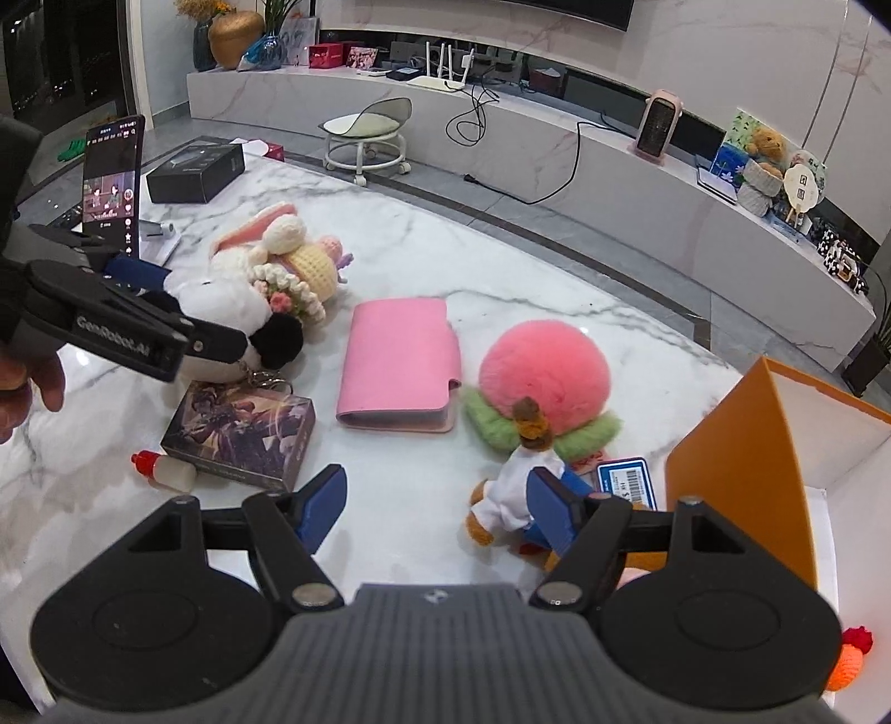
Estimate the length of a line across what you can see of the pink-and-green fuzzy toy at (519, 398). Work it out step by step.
Actual span: about 8.9 cm
Edge pixels: (467, 410), (609, 378)
Span in the image = sqrt((609 - 467)^2 + (410 - 378)^2) = 146 px
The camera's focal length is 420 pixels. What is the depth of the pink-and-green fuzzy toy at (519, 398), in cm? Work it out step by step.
Depth = focal length * actual span / span in the image = 420 * 8.9 / 146 = 25.6 cm
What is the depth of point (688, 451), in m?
0.243
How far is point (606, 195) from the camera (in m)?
1.179
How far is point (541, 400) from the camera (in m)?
0.231
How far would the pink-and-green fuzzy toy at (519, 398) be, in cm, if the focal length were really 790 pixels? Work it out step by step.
Depth = focal length * actual span / span in the image = 790 * 8.9 / 146 = 48.2 cm
